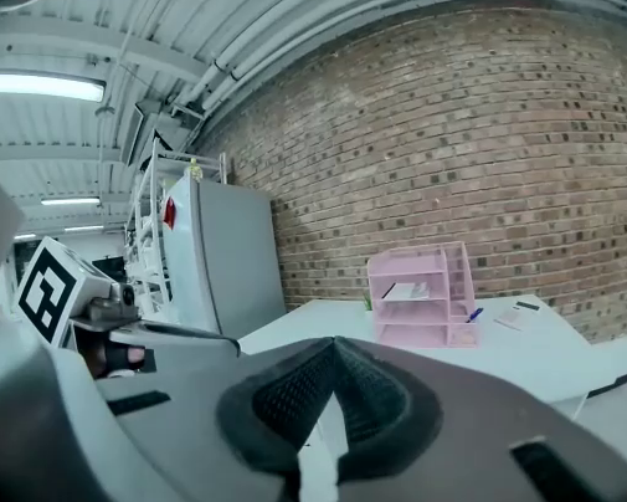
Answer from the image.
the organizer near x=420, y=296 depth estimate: 48.0 cm
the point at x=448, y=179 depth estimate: 69.1 cm
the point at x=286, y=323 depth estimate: 89.0 cm
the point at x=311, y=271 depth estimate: 118.1 cm
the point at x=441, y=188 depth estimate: 71.5 cm
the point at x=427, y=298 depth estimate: 45.7 cm
